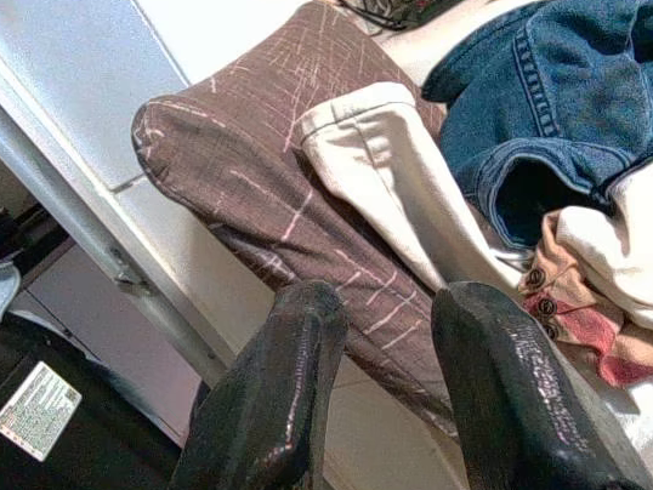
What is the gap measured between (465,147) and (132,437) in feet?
1.205

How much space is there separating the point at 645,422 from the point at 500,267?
0.325 feet

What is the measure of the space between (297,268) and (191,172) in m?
0.070

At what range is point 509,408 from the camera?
62 mm

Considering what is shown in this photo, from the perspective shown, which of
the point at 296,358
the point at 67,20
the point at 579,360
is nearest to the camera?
the point at 296,358

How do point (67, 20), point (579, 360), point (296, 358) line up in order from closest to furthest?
point (296, 358)
point (579, 360)
point (67, 20)

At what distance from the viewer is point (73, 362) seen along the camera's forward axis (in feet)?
1.371

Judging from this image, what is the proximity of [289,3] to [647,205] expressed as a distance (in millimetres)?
427

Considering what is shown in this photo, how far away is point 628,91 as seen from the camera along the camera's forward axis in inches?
9.48

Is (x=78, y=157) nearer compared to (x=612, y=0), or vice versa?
(x=612, y=0)

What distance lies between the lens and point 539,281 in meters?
0.239

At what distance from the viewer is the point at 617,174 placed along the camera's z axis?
22.3 cm

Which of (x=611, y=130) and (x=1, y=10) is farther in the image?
(x=1, y=10)

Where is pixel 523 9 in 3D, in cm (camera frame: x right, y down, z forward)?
(11.9, -14.2, 29.4)

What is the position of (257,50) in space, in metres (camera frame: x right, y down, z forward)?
(-0.052, -0.147, 0.378)

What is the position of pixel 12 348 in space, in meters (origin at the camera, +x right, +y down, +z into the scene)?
(-0.236, 0.078, 0.379)

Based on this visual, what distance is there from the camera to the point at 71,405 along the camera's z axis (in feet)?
1.306

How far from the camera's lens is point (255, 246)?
0.820 feet

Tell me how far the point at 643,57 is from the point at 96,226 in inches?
15.70

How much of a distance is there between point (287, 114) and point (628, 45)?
7.75 inches

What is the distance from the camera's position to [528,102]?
0.273 metres

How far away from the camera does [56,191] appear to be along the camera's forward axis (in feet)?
1.300
